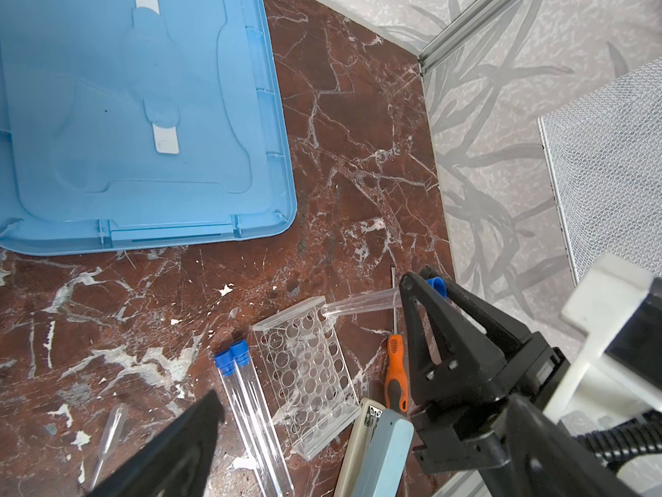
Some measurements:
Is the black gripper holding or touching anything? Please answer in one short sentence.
It appears to be holding a clear tube with a blue cap.

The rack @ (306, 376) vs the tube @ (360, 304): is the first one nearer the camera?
yes

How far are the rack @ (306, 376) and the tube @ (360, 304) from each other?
11.2 cm

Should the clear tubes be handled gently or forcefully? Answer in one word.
Gently

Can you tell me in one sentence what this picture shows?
A black robotic gripper works over a reddish-brown marbled surface with clear tubes, a clear rack with round holes, an orange-handled screwdriver and a large blue plastic container or lid.

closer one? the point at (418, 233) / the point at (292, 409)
the point at (292, 409)

